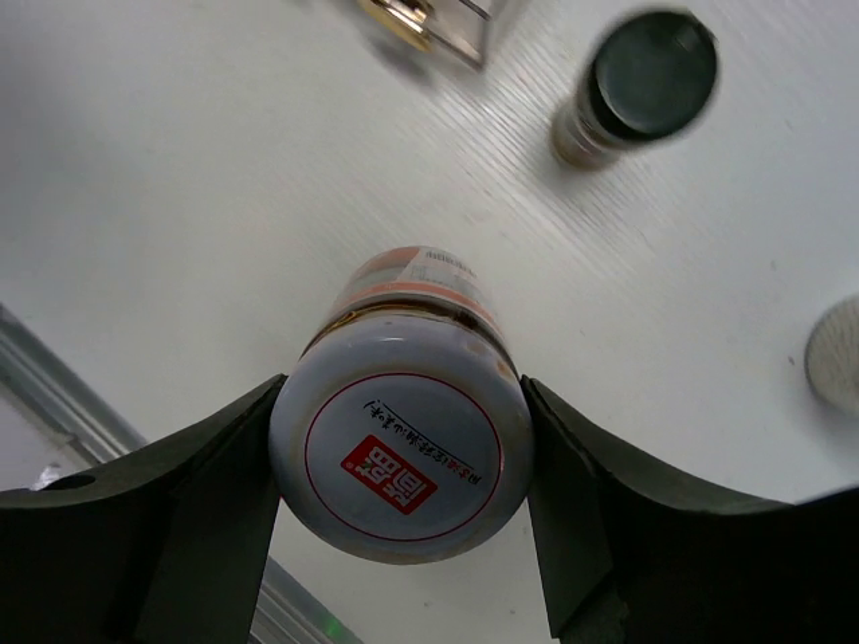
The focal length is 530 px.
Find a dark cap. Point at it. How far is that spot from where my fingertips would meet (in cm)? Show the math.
Where the fingertips would meet: at (407, 388), depth ≈ 14.9 cm
Dark cap: at (654, 67), depth ≈ 16.2 cm
Ahead = object depth - fingertip depth = 16.2 - 14.9 = 1.3 cm
Right of the fingertips ≈ 7.6 cm
Down from the fingertips ≈ -9.8 cm
Total distance = √(ahead² + right² + down²) = √(1.3² + 7.6² + (-9.8)²) = 12.5 cm
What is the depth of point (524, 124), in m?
0.268
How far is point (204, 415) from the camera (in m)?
0.312
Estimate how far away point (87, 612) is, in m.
0.063
